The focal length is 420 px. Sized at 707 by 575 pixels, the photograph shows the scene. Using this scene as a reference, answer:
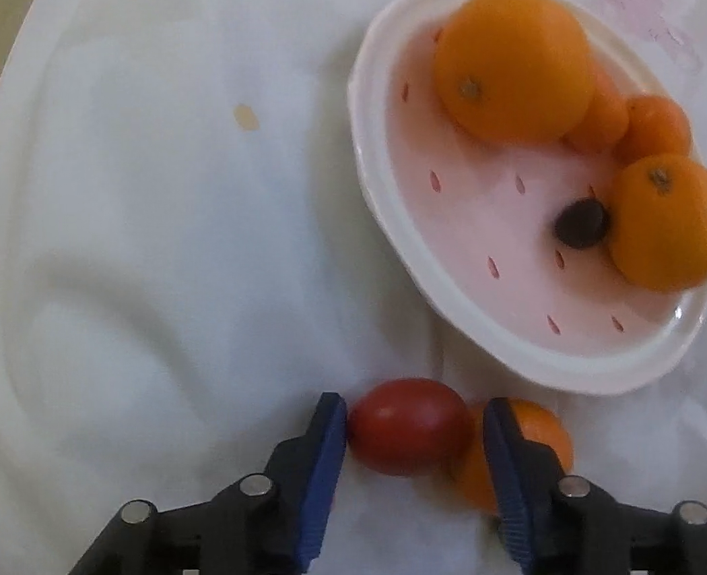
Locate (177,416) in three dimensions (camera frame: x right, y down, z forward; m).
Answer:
(-0.053, 0.037, 0.110)

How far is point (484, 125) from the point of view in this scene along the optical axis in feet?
0.441

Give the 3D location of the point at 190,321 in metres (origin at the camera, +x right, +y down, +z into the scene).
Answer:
(-0.047, 0.009, 0.113)

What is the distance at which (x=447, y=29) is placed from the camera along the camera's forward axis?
127 mm

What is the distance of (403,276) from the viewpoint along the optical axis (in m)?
0.137

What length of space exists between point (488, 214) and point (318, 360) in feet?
0.288

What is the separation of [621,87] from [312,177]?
0.178 metres

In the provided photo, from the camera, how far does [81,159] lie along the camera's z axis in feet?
0.375

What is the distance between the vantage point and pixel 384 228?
4.69 inches

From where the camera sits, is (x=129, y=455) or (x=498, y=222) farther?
(x=498, y=222)

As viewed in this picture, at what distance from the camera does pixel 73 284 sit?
0.357 feet

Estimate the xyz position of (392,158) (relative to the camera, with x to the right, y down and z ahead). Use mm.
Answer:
(13, -44, 138)

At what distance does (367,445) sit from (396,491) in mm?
29

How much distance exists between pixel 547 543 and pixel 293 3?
0.192 m

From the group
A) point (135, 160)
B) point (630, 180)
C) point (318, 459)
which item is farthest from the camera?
point (630, 180)

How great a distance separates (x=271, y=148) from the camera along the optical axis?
4.97 inches

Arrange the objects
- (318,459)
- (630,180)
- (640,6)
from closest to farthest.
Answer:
(318,459)
(630,180)
(640,6)

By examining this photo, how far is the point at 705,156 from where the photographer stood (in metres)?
0.179

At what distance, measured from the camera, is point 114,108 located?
11.7cm

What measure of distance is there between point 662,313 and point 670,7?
274mm

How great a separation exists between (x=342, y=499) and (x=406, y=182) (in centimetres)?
11.2

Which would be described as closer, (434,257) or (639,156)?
(434,257)

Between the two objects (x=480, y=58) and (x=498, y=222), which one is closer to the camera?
(x=480, y=58)
